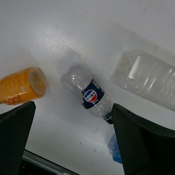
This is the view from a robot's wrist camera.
1. How far are the pincers' tips from the orange bottle near x=17, y=86?
Approximately 152 millimeters.
